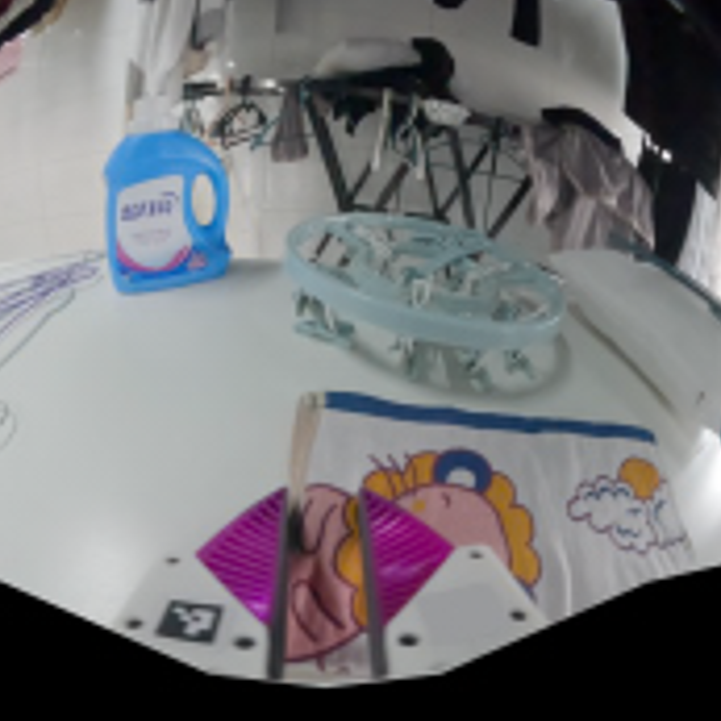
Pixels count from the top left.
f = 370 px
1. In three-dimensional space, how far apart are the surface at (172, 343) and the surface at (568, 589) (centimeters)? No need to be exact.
37
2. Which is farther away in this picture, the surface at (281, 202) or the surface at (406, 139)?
surface at (281, 202)
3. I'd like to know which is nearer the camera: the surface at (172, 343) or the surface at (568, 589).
surface at (568, 589)
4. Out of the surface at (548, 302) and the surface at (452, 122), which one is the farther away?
surface at (452, 122)
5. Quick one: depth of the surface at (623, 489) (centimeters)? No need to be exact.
22
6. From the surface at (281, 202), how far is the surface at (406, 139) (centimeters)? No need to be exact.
80
